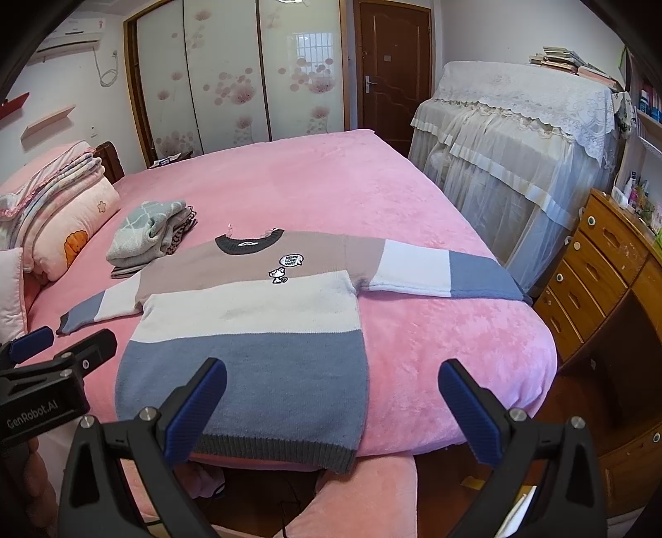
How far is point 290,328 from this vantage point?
0.400 m

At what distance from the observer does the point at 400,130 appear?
8.574 ft

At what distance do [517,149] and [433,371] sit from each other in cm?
108.1

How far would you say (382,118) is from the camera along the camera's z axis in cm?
250.7

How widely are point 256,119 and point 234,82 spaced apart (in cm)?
45.6

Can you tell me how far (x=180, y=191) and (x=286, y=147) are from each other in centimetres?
65.5

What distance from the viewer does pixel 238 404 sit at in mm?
311

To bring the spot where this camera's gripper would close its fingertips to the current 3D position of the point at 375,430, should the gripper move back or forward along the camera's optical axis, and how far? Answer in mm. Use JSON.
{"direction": "forward", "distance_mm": 181}

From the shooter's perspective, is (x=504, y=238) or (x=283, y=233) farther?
(x=504, y=238)

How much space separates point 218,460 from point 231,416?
0.357ft

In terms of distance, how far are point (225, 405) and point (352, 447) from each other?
18.6 centimetres

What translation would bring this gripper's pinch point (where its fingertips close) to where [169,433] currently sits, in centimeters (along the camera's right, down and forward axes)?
(-5.5, 1.2, -6.8)

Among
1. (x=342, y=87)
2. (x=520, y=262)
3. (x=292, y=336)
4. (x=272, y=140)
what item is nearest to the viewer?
(x=292, y=336)

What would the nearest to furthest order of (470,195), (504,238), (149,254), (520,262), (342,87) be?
(149,254) → (520,262) → (504,238) → (470,195) → (342,87)

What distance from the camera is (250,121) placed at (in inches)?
74.76

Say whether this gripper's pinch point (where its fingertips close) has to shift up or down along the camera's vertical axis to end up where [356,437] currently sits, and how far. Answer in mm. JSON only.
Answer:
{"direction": "down", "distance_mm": 166}

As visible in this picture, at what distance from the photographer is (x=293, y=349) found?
0.372 metres

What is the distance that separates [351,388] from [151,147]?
9.757 feet

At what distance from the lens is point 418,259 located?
50.5cm

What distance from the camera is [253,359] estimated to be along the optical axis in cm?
35.9

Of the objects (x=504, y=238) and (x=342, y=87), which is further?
(x=342, y=87)

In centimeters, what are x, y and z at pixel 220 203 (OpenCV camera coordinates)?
(-39.4, -29.3, 79.6)

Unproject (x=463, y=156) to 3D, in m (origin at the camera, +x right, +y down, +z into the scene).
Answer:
(0.728, -0.724, 1.141)

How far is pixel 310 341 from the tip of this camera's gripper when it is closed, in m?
0.261

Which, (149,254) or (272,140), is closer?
(149,254)

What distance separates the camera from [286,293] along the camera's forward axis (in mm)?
456

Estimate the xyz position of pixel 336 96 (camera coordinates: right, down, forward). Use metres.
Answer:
(0.039, -1.717, 1.813)
